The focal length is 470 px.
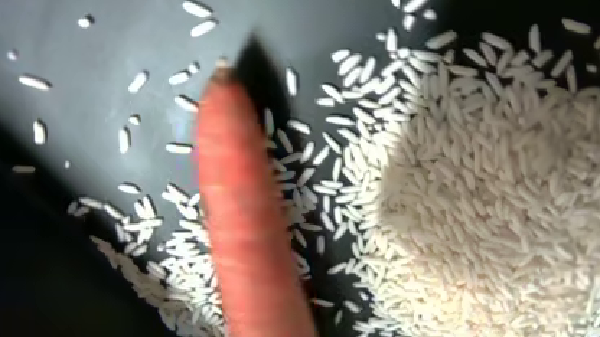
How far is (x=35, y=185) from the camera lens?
147 millimetres

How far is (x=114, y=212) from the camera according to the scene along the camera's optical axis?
147 millimetres

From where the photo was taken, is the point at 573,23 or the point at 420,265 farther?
the point at 420,265

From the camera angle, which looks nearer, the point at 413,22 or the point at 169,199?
the point at 413,22

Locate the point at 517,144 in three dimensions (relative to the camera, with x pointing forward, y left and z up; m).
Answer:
(0.114, -0.055, 0.006)

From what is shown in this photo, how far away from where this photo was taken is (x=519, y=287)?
0.14 m

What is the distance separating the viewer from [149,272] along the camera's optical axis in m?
0.16

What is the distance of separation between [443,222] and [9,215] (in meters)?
0.12

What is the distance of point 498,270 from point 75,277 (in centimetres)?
12.8

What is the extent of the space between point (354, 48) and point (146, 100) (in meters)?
0.06

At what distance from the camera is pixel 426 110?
4.53 inches

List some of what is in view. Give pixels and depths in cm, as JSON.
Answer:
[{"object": "orange carrot", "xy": [250, 228], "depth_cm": 12.1}]

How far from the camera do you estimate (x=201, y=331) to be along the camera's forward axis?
166mm

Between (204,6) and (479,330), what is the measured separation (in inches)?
4.95

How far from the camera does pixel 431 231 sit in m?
0.13

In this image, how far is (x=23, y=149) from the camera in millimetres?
142

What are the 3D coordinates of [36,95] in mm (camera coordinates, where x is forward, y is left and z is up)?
(133, 68, 19)
